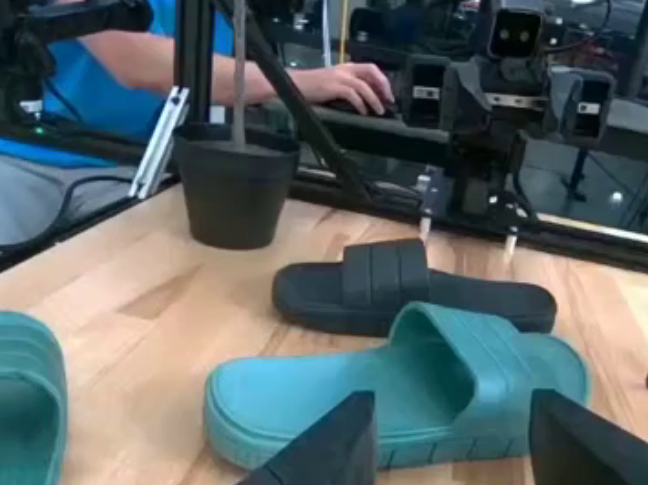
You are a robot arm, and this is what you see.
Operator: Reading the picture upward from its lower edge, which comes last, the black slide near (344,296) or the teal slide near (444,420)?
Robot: the black slide
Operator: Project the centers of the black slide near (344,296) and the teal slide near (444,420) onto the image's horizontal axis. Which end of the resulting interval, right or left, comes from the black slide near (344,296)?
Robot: left
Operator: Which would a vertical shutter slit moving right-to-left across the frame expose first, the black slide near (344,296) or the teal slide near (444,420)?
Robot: the teal slide
